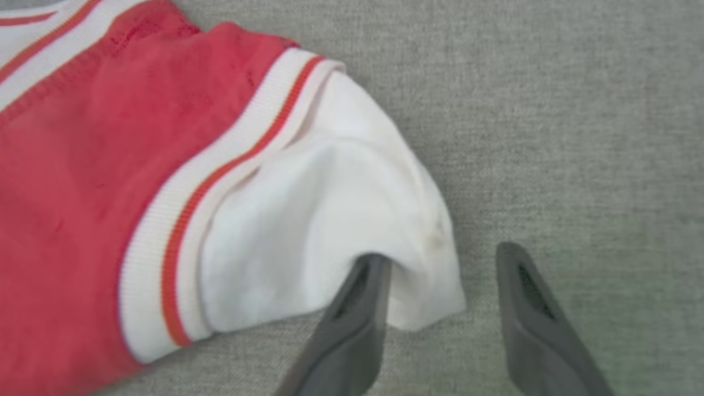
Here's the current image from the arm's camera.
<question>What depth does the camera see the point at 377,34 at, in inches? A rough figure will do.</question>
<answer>6 in</answer>
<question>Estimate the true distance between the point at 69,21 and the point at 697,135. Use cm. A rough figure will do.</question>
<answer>19 cm</answer>
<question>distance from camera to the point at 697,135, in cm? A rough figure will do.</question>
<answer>11 cm</answer>
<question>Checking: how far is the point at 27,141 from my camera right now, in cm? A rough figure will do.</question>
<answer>15 cm</answer>
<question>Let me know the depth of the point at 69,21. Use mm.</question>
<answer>159 mm</answer>
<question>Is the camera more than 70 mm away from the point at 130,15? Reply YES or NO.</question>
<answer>YES</answer>
